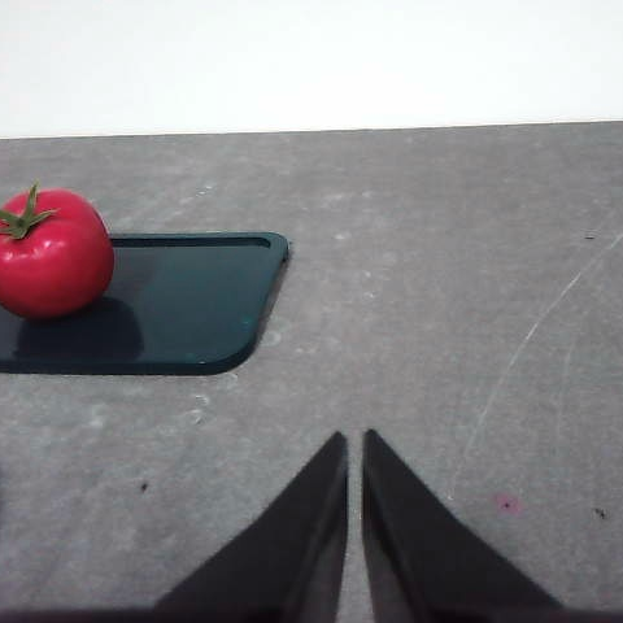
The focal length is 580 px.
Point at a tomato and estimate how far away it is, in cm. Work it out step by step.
Pixel: (43, 252)
Edges: (17, 194), (67, 313)
Apparent size = √((67 − 17)² + (313 − 194)²) = 129 px
Real size ≈ 8.2 cm
Depth = focal length × real size / apparent size = 580 × 8.2 / 129 = 36.9 cm
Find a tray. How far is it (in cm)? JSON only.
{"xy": [183, 305], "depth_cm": 38.4}
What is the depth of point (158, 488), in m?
0.264
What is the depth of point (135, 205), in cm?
53.7
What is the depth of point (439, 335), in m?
0.349
